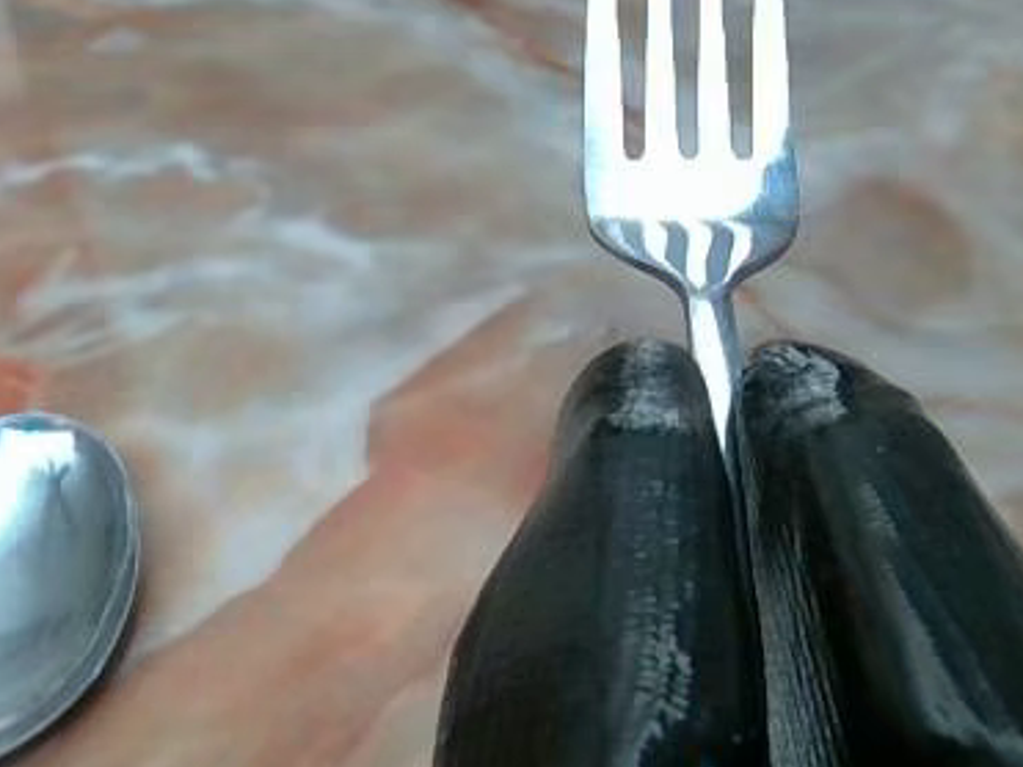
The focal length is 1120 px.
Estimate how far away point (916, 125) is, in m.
0.345
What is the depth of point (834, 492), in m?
0.072
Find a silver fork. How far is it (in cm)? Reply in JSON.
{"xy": [707, 216], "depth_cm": 12.4}
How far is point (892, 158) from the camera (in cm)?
32.6
